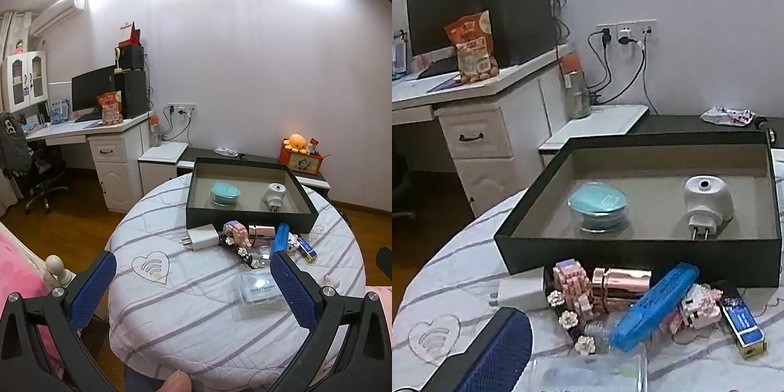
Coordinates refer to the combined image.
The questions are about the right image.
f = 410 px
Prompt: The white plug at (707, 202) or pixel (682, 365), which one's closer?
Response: pixel (682, 365)

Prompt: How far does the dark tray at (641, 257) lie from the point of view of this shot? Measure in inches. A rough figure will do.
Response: 14

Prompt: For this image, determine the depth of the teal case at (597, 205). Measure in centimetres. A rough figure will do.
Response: 45

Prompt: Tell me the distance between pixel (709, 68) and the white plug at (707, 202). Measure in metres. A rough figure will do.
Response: 1.19

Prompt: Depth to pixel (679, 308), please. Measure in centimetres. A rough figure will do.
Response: 32

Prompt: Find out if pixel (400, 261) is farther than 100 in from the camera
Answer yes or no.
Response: No.

